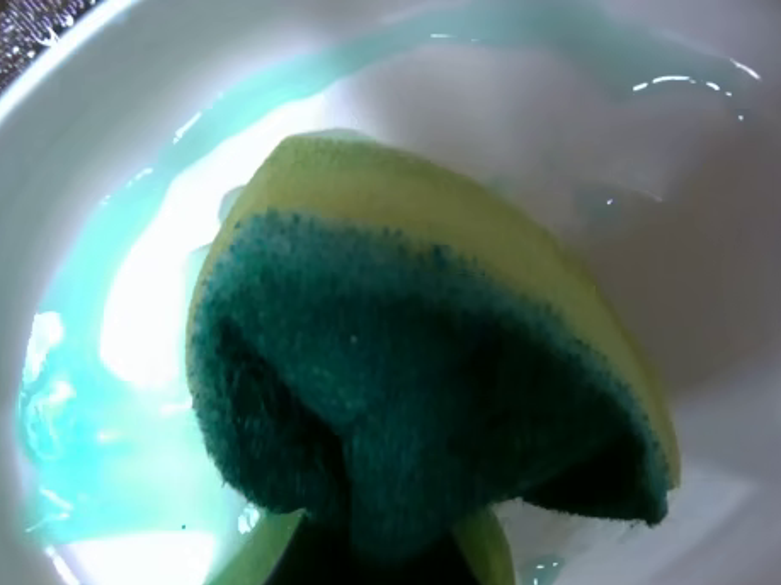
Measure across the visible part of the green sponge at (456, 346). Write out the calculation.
Actual size ≈ 5.2 cm
Edge pixels: (344, 540), (530, 219)
Size in pixels = √((530 - 344)² + (540 - 219)²) = 371 px
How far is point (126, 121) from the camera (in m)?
0.067
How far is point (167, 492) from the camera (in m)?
0.096
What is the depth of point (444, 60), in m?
0.072
